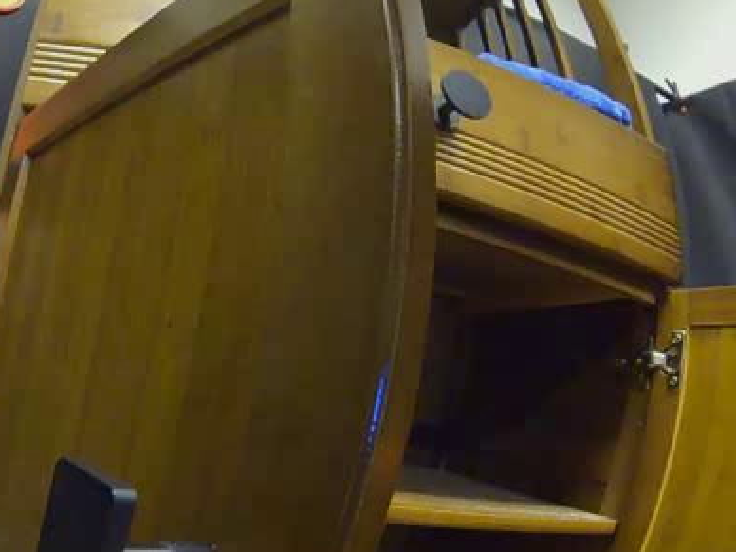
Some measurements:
[request] Find the distance between point (x=306, y=441) and the camera. Measure in inches.
[reply] 5.1
[request] Quick sanity check: point (x=363, y=238) more than 10 in out from the camera?
[reply] no
[request] Of point (x=454, y=23) and point (x=25, y=6), which lies nearer to the camera?
[reply] point (x=25, y=6)
[request] Which sits further from the lens, point (x=262, y=539) or point (x=18, y=0)?
[reply] point (x=18, y=0)
[request] Report the point-to-point distance between point (x=435, y=368) and point (x=454, y=23). Measure in inches.
[reply] 25.2
[request] What's the distance from my viewpoint to point (x=435, y=368) (inches)?
[reply] 32.2
[request] What's the length of the vector from point (x=306, y=441) to point (x=363, y=238) (inches)?
[reply] 2.0
